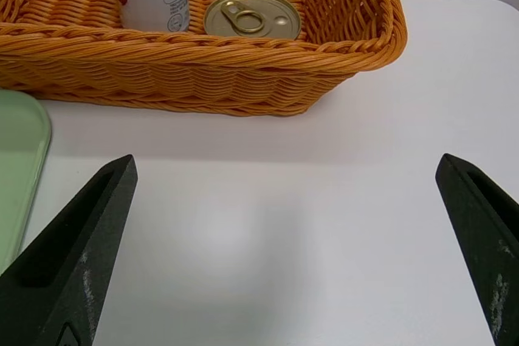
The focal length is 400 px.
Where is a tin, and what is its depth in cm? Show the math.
Position in the image: (249, 13)
Edges: (206, 12), (300, 16)
Size in the image = √((300 − 206)² + (16 − 12)²) = 94 px
Real size ≈ 6.6 cm
Distance = focal length × real size ÷ size in the image = 400 × 6.6 ÷ 94 = 28.1 cm
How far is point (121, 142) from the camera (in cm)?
28.0
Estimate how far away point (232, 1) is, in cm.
28.4
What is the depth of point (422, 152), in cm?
30.3
